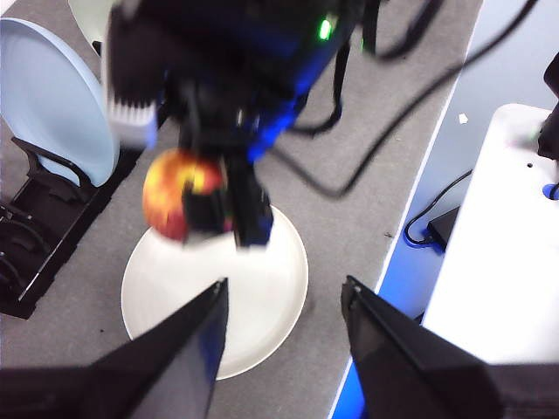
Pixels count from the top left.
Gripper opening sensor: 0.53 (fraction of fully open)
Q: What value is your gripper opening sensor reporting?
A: My gripper opening sensor reads 0.53 of fully open.
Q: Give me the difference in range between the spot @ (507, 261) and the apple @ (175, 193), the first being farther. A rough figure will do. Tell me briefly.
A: By about 168 mm.
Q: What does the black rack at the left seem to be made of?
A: Metal or plastic
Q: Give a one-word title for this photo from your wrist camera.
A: Robotics
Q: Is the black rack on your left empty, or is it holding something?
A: Holding something
